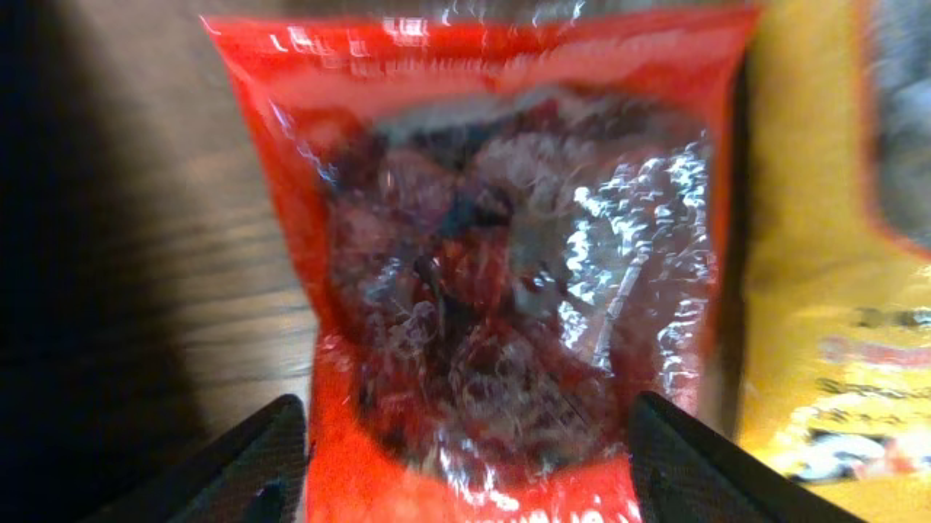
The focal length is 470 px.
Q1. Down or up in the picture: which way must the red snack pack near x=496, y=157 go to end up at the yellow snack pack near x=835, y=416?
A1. Down.

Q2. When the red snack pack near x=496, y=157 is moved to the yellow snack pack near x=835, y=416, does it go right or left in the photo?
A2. Right.

